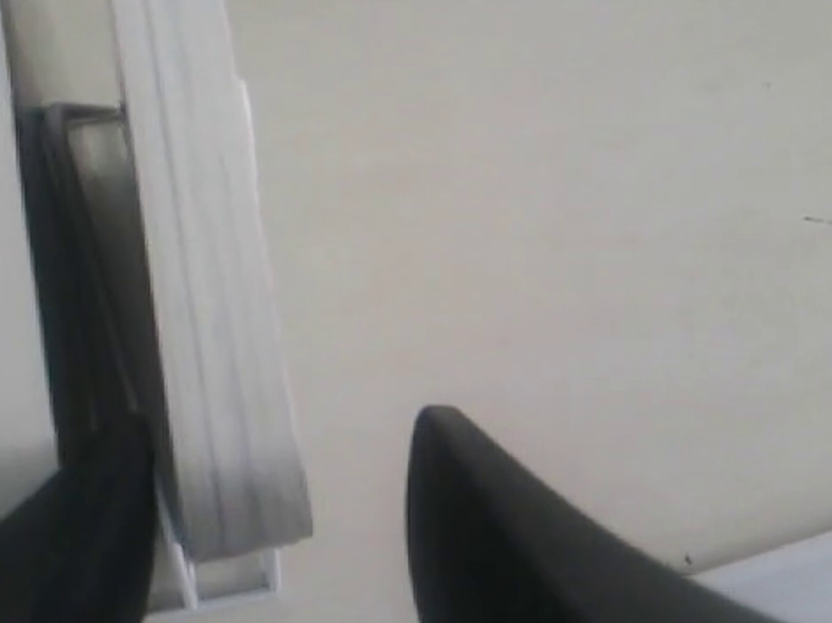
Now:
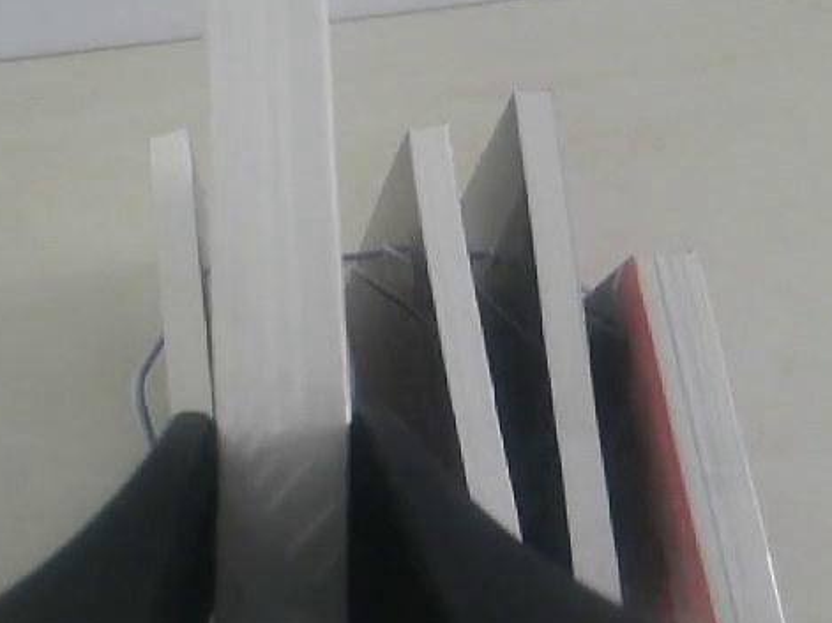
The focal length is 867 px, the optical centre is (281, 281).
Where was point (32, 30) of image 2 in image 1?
out of view
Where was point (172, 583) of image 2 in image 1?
on the gripper
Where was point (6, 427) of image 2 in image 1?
out of view
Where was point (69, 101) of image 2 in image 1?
out of view
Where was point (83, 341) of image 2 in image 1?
out of view
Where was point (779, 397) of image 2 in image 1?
[532, 278]
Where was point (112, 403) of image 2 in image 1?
out of view
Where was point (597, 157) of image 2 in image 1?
out of view
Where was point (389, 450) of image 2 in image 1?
on the gripper
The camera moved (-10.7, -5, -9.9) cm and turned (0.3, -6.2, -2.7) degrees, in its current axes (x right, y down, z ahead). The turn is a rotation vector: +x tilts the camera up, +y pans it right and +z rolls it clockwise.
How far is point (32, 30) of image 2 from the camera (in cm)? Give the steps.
Match in image 1: out of view, so can't triangulate
Depth: about 48.6 cm
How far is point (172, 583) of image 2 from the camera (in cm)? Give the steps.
Match in image 1: it moves with the camera, so can't triangulate
Depth: about 7.3 cm
